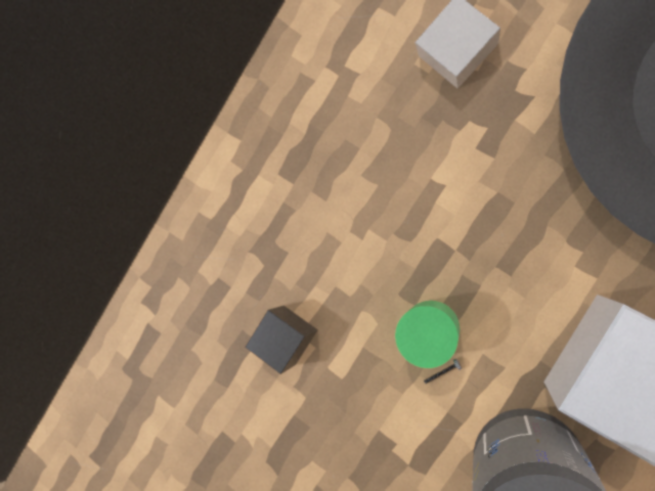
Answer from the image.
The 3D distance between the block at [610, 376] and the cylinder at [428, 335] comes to 9.1 centimeters.
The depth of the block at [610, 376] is 24.7 centimeters.
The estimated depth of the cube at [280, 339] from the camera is 32.5 centimeters.
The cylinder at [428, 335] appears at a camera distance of 29.4 centimeters.
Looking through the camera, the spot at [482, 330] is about 32.0 centimeters away.
